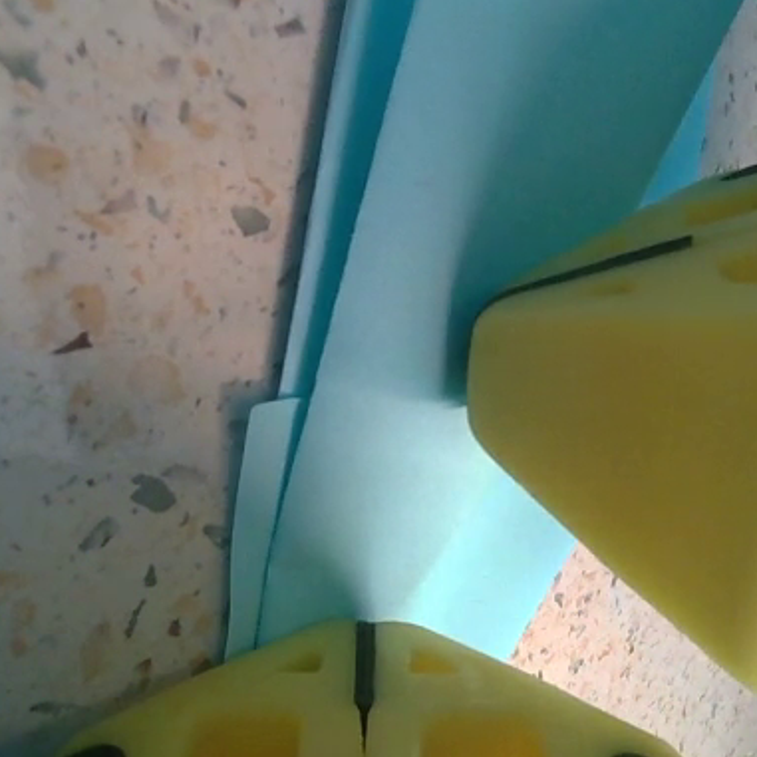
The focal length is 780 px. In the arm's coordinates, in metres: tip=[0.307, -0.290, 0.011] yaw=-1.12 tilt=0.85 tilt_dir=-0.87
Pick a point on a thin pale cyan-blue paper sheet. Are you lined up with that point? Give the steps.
Thin pale cyan-blue paper sheet: at (561, 42)
Where the gripper would land, going straight down: (344, 649)
Offset right in the image ≈ 0.021 m
Offset up in the image ≈ 0.070 m
Image right, in the arm's axes = (cos(yaw), sin(yaw)) = (cos(-1.12), sin(-1.12)) = (0.436, -0.900)
Image up, in the arm's axes = (-sin(yaw), cos(yaw)) = (0.900, 0.436)
Move = offset right · image right + offset up · image up = 0.021 · (0.436, -0.900) + 0.070 · (0.900, 0.436) = (0.072, 0.012) m
Target = tip + move = (0.307, -0.290) + (0.072, 0.012) = (0.379, -0.278) m
Distance to move = √(0.072² + 0.012²) = 0.073 m
Lined up (within 0.02 m)? 0.073 ≥ 0.02, so no
